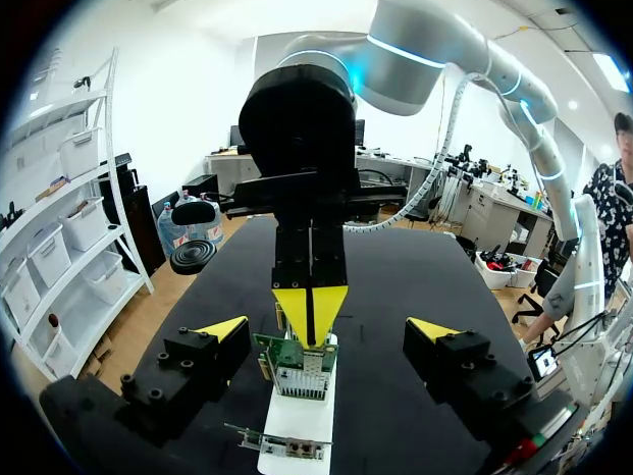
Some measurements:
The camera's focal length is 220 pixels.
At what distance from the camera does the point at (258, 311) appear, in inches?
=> ~13.8 in
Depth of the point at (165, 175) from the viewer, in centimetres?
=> ~184.3 cm
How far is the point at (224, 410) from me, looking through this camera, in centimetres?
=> ~18.9 cm
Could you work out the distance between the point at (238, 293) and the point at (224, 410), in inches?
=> ~9.0 in
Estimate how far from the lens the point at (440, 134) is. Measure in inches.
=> ~94.0 in
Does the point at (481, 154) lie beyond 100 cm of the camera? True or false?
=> true
